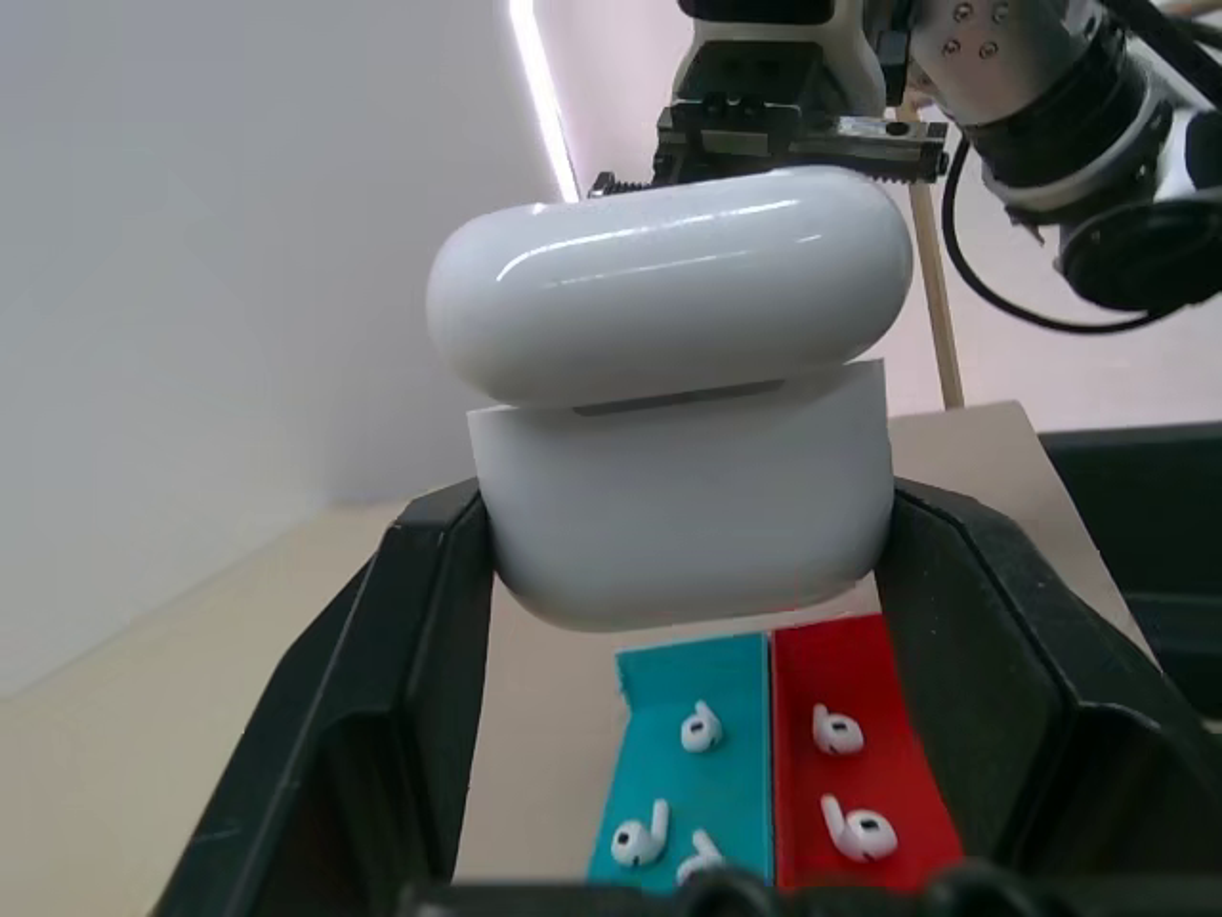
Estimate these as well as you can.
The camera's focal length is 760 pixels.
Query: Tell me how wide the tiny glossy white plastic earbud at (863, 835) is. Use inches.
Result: roughly 0.6 inches
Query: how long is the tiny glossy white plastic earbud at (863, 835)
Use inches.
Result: roughly 0.9 inches
